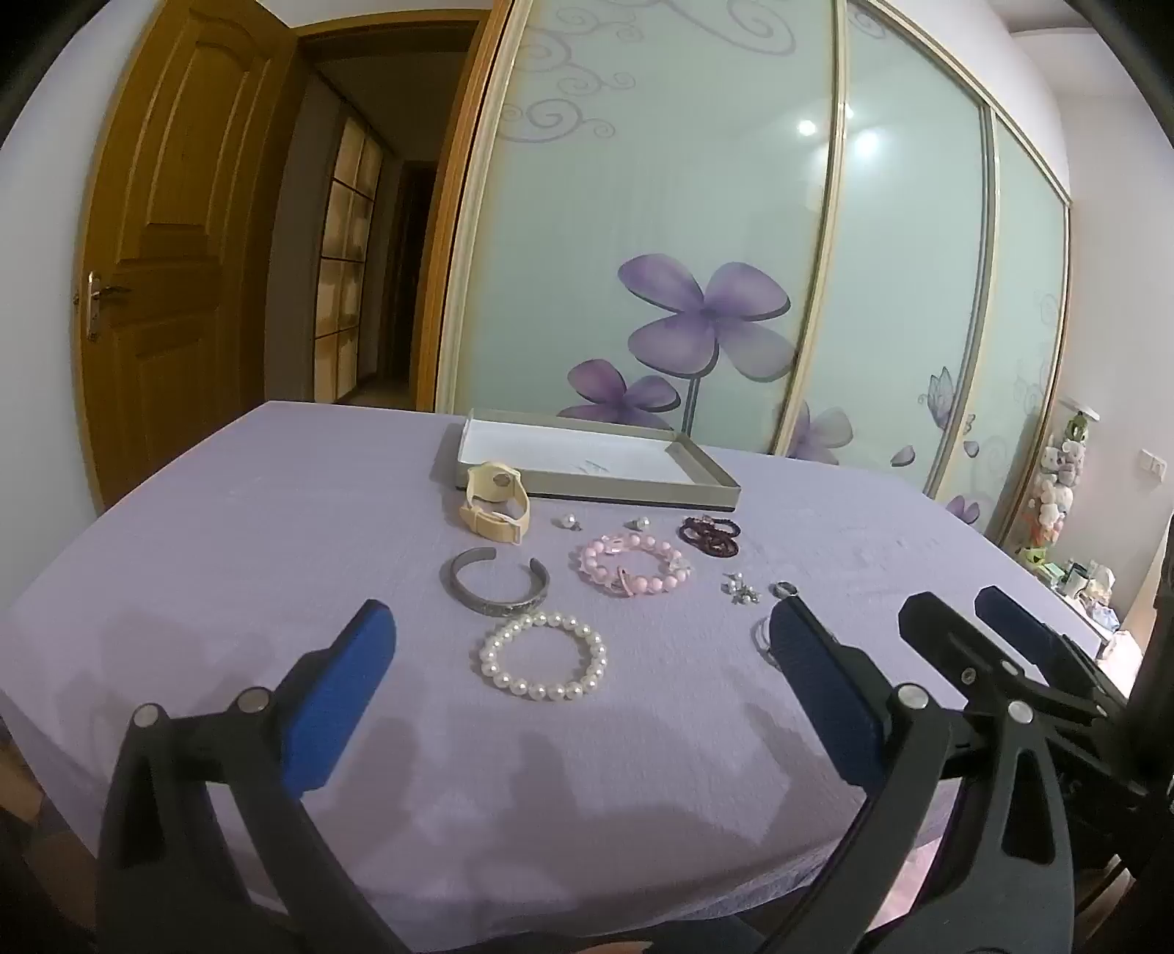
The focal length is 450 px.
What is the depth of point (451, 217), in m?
0.761
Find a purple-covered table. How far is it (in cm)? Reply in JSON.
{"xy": [221, 558], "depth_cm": 24.0}
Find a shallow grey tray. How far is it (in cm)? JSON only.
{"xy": [624, 488], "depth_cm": 43.8}
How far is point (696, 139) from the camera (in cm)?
76.5
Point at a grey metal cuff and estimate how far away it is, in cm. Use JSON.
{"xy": [496, 583], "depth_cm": 29.6}
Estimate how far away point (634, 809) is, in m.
0.158
